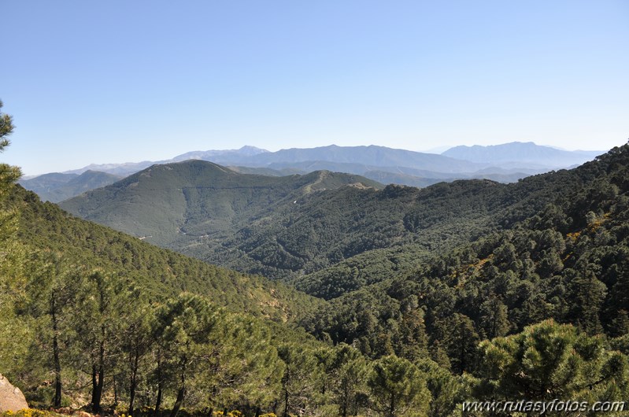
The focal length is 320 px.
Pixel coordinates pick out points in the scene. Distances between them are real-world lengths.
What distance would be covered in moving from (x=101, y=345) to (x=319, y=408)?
1923 cm

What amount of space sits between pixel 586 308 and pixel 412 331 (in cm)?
3242

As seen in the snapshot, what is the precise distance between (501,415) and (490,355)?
2095mm

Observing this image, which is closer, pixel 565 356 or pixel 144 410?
pixel 565 356

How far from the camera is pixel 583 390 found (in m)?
8.90

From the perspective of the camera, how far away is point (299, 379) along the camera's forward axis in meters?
28.9

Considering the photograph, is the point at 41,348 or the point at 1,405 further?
the point at 41,348

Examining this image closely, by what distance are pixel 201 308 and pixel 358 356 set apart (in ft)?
70.6

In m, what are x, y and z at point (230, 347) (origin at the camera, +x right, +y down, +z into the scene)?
(-5.27, 8.69, 20.03)

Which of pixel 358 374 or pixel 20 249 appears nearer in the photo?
pixel 20 249

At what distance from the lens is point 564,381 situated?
9.02 metres

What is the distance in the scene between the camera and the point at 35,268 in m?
19.2

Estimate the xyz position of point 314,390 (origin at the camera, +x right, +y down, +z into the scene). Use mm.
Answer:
(0, 17390, 30547)

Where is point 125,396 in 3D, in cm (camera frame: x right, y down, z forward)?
(-1574, 1571, 2667)

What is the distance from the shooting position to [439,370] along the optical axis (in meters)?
34.7

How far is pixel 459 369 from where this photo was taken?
54.6 m

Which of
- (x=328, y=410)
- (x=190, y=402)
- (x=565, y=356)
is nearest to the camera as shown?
(x=565, y=356)

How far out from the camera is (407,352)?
2402 inches

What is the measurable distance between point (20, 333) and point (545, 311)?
235 ft

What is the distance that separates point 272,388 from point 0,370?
16.5 m

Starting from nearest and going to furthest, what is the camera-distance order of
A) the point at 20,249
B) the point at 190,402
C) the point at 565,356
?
1. the point at 565,356
2. the point at 20,249
3. the point at 190,402

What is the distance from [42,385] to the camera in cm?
2395

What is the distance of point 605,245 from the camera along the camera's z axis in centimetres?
6856
